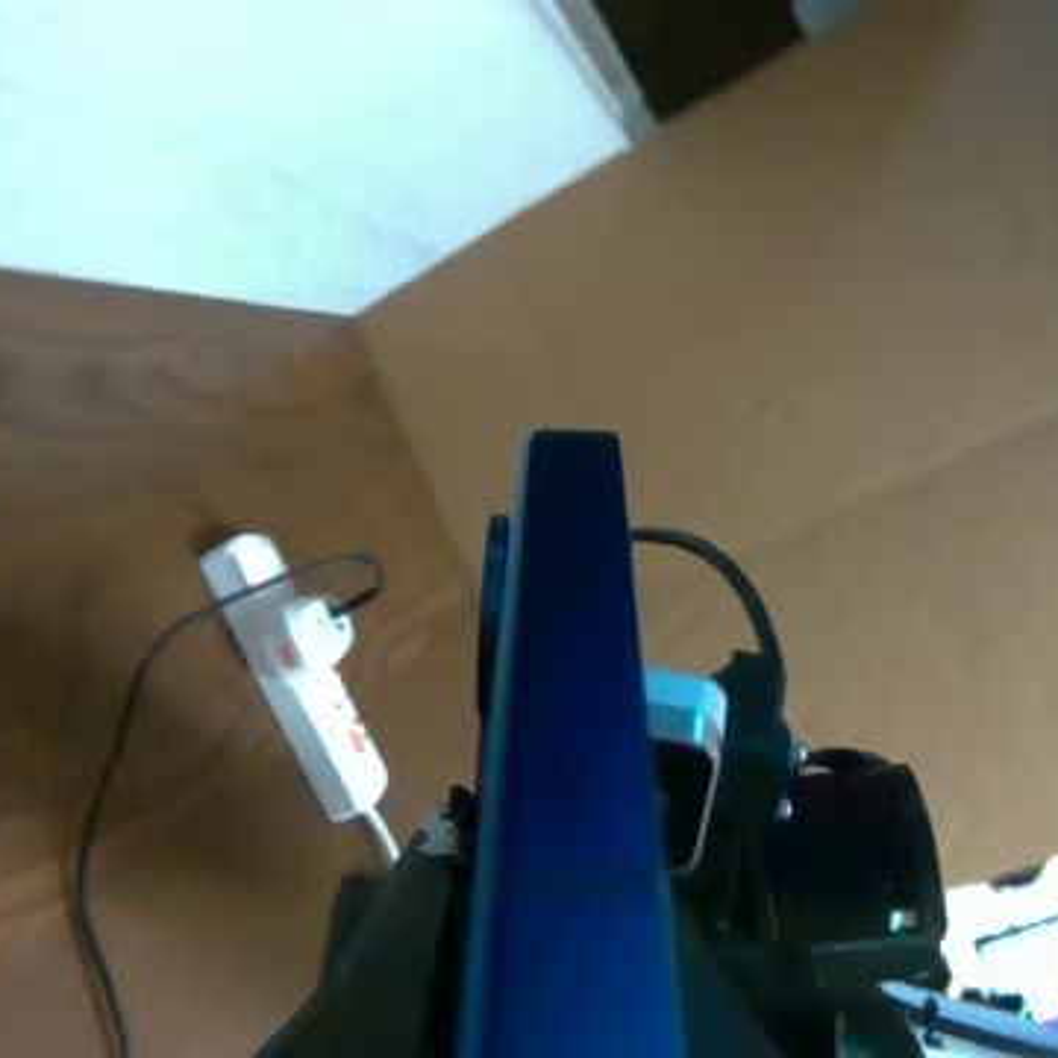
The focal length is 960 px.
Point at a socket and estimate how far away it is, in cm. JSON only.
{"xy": [310, 700], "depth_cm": 64.9}
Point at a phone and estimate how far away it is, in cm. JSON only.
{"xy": [574, 733], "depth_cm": 7.3}
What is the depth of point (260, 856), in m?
0.579
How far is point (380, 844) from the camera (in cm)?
69.5
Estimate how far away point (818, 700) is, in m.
0.979
